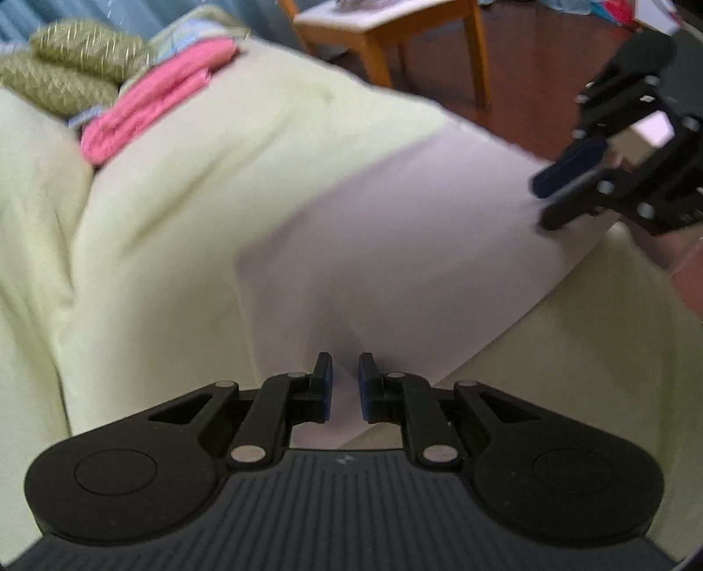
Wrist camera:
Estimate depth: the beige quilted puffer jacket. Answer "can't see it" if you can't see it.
can't see it

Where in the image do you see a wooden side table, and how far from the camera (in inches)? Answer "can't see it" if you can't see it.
[395, 31], 20.8 inches

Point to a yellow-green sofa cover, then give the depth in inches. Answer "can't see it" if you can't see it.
[175, 185], 14.5 inches

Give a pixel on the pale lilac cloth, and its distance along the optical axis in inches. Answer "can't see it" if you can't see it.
[395, 245], 8.5 inches

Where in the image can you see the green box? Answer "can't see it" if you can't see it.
can't see it

